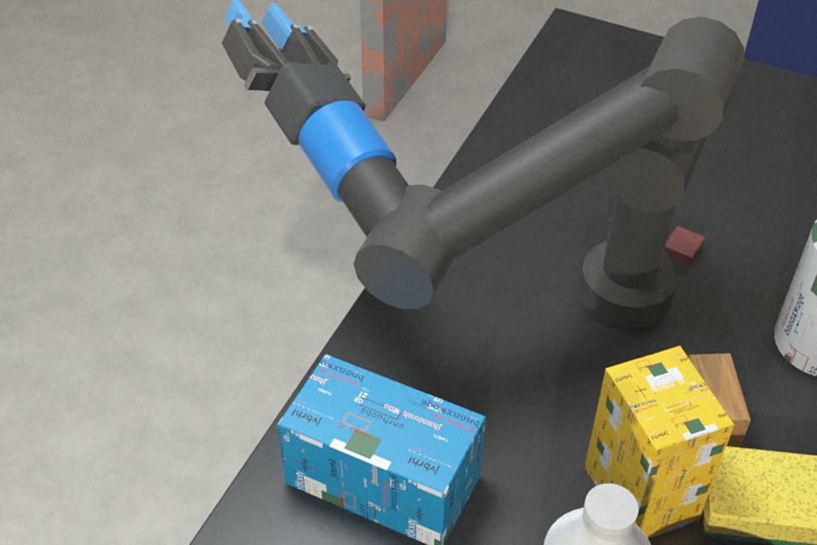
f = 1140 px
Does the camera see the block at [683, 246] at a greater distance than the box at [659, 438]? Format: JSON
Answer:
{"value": true}
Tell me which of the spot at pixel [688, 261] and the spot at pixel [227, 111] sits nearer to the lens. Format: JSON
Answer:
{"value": "spot at pixel [688, 261]"}
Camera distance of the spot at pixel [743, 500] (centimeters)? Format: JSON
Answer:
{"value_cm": 82.5}
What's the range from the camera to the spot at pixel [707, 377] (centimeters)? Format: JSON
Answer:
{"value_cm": 88.9}
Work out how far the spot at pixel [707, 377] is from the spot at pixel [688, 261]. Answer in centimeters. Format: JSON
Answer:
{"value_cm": 16.0}
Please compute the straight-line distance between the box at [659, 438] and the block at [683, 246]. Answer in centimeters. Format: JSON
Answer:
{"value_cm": 31.6}
